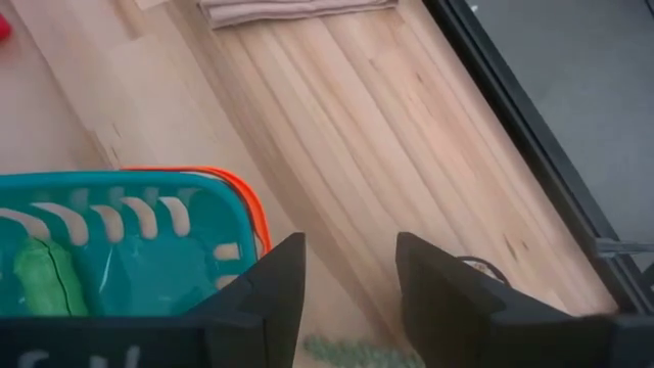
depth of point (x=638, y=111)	1665 mm
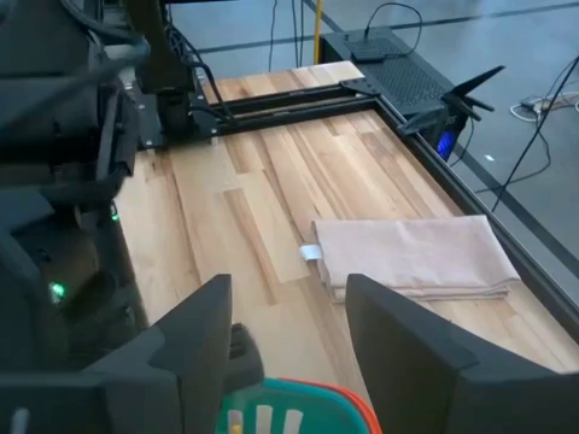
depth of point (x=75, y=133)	182 mm
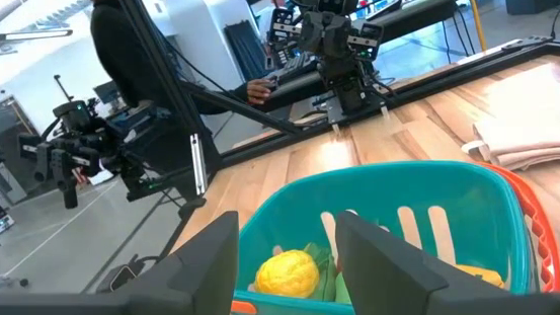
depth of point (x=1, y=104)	4078 mm
